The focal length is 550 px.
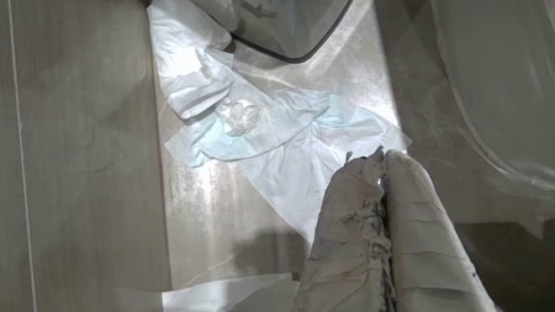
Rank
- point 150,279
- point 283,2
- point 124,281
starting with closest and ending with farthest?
point 283,2 → point 124,281 → point 150,279

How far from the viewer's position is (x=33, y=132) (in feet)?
1.32

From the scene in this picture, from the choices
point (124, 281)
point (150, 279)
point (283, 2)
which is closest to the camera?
point (283, 2)

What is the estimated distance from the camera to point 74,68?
47.3cm

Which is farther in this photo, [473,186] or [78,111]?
[473,186]

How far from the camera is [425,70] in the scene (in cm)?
64.2

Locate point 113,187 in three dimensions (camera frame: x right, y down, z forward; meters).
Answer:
(-0.147, 0.030, 0.520)

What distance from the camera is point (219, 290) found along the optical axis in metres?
0.62

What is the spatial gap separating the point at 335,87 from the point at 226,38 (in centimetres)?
13.4

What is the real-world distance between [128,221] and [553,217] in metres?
0.46

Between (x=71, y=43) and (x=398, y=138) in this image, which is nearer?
(x=71, y=43)

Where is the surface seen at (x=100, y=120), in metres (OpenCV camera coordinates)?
(-0.155, -0.030, 0.512)

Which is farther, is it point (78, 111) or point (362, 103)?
point (362, 103)

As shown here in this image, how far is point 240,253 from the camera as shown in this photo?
0.63 meters

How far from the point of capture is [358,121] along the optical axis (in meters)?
0.64

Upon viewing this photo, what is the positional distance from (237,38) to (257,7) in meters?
0.15

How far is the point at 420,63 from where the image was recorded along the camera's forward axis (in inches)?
25.33

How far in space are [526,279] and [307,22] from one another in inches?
14.47

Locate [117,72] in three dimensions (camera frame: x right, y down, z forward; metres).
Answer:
(-0.152, -0.079, 0.557)

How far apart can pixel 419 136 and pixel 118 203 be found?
0.33 meters

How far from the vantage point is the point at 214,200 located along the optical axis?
0.64 meters

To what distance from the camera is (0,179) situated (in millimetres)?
359

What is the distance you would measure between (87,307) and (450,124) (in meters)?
0.42
